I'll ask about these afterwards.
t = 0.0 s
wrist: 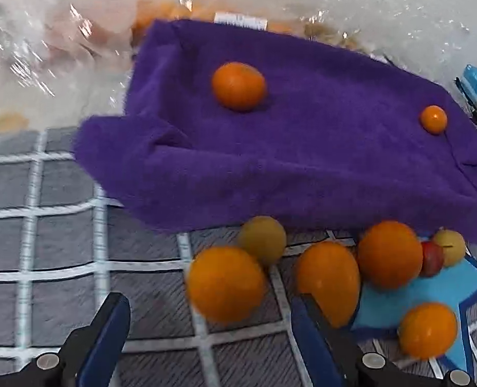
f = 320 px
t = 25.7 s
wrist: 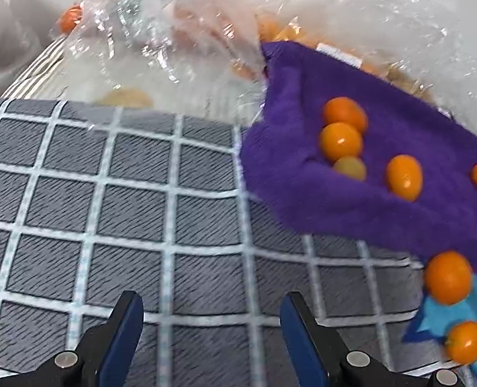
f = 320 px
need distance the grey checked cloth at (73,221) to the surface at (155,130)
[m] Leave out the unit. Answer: 0.083
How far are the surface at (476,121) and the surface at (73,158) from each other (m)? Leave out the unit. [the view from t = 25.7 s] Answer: 0.566
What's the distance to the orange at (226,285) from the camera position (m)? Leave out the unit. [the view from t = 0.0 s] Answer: 0.122
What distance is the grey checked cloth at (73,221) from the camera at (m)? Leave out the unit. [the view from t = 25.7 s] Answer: 0.152
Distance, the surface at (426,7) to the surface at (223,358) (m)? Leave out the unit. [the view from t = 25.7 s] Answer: 0.478
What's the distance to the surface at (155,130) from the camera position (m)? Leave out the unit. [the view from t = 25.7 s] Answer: 0.204
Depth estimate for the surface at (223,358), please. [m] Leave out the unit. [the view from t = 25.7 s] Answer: 0.130
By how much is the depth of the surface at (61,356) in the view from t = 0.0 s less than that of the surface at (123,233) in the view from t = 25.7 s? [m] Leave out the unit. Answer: 0.091
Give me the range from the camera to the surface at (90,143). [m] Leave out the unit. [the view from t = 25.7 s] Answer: 0.182
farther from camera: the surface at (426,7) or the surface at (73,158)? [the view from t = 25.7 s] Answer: surface at (426,7)
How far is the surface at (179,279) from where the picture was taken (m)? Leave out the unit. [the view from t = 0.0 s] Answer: 0.144
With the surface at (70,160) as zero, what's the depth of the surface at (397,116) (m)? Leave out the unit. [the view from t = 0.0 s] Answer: 0.126
